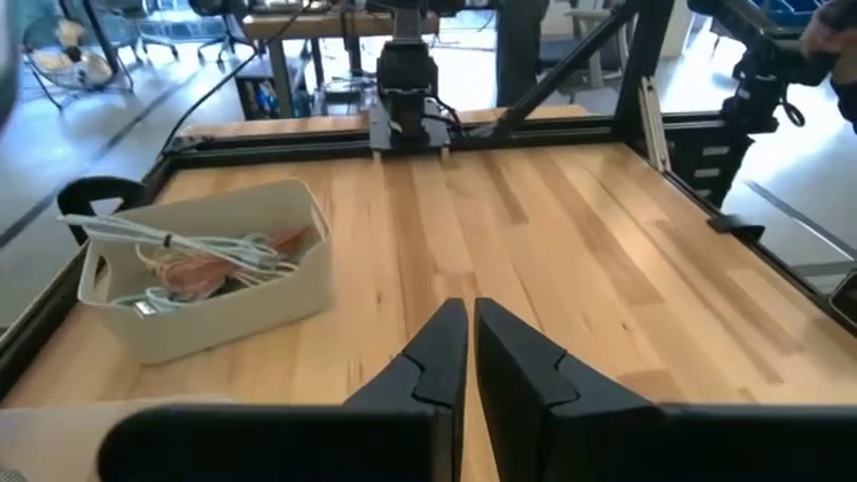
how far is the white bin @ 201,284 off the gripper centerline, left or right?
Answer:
Left: 21.2 centimeters.
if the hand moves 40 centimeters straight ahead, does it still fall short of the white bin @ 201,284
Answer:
No.
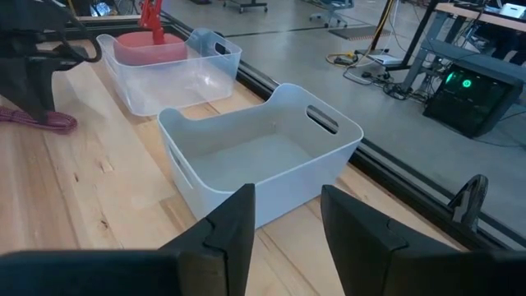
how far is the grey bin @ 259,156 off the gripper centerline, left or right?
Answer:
Left: 1.7 centimeters.
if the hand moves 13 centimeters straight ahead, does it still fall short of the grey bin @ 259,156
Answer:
Yes.
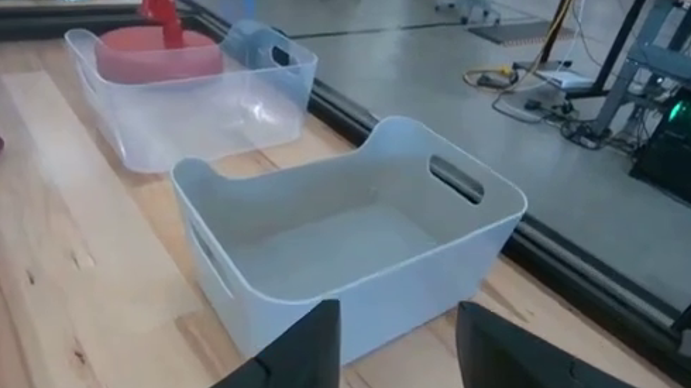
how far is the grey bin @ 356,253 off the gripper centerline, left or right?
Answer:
Left: 1.1 centimeters.
